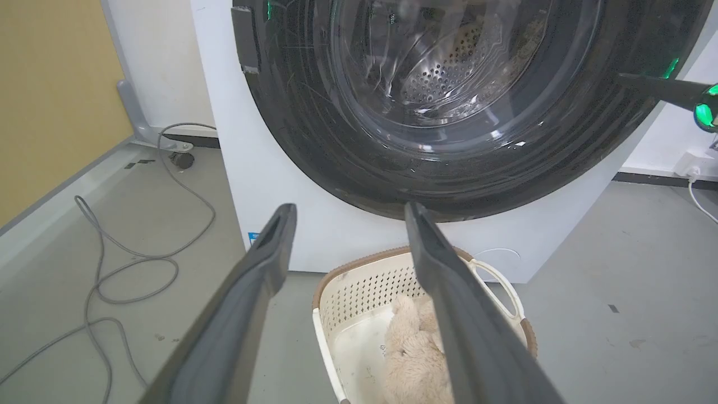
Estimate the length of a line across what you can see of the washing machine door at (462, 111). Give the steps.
Real size ≈ 48.4 cm
Endpoints: (259, 111), (650, 111)
Apparent size = 650 − 259 = 391 px
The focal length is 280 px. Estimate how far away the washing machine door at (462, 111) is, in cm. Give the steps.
Distance from the camera = focal length × real size ÷ apparent size = 280 × 48.4 ÷ 391 = 34.7 cm
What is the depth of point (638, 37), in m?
0.286
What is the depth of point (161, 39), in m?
0.820
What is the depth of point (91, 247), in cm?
65.5
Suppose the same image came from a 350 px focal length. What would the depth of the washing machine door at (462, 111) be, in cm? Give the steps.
Distance from the camera = focal length × real size ÷ apparent size = 350 × 48.4 ÷ 391 = 43.3 cm
